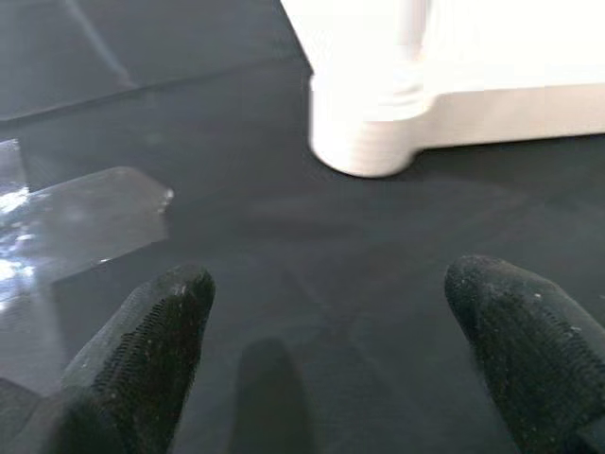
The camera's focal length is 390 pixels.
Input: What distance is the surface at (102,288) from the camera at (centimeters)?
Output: 14.5 centimeters.
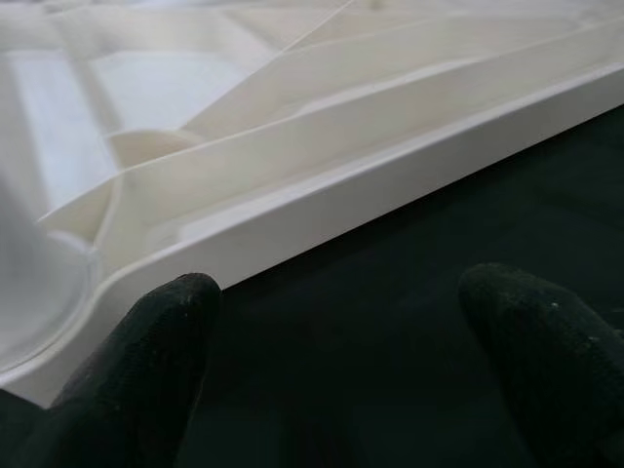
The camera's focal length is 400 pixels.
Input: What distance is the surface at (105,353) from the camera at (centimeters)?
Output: 6.4 centimeters.
